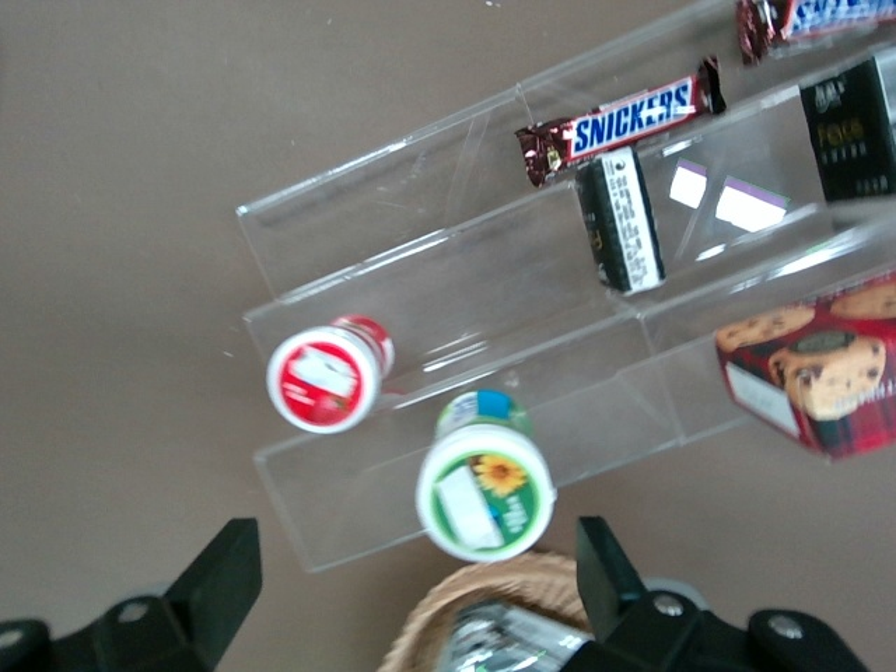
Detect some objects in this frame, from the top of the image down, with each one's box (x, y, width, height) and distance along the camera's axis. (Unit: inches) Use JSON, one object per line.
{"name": "clear acrylic tiered shelf", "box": [238, 0, 658, 570], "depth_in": 16.9}
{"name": "black box", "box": [801, 48, 95, 154], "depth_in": 11.2}
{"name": "Snickers bar", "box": [517, 59, 208, 127], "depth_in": 14.9}
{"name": "Snickers bar", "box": [575, 147, 90, 147], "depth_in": 11.2}
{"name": "red cookie box", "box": [715, 270, 181, 188], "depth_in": 8.1}
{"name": "white and red container", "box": [266, 315, 129, 119], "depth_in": 10.9}
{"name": "white sunflower lid container", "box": [416, 391, 140, 170], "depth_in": 8.6}
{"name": "wicker basket", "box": [378, 553, 211, 119], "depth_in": 17.7}
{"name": "silver foil packet", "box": [437, 601, 154, 71], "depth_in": 15.5}

